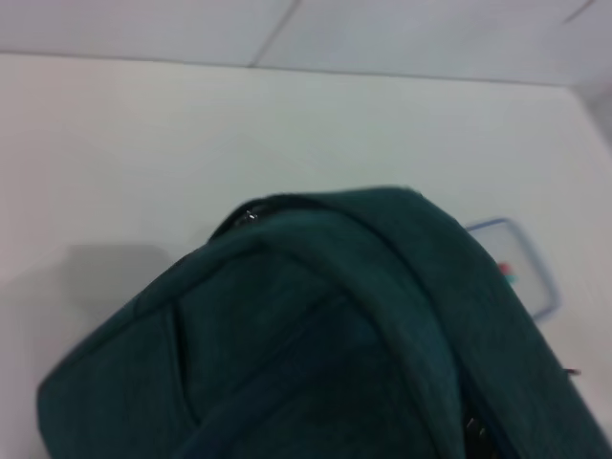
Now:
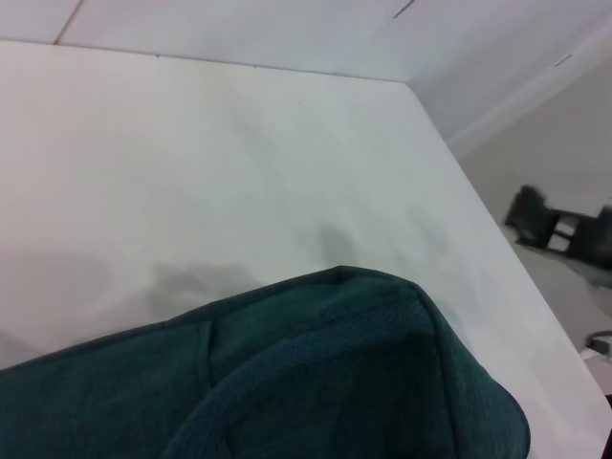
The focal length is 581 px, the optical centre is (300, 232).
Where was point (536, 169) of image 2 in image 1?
out of view
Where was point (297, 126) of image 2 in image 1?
[459, 135]
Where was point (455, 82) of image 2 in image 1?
out of view
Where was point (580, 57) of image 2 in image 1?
out of view
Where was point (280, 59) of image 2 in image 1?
[444, 69]
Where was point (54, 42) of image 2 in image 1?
[249, 65]
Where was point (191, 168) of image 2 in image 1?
[362, 177]
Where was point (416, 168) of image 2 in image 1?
[581, 176]
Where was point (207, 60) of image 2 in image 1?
[376, 74]
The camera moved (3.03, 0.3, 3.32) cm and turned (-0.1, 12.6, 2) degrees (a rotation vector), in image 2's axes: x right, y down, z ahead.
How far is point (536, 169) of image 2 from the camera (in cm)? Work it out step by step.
Match in image 1: out of view, so can't triangulate
Depth by eye ≈ 152.1 cm
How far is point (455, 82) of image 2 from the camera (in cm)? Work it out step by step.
Match in image 1: out of view, so can't triangulate
Depth by eye ≈ 103.1 cm
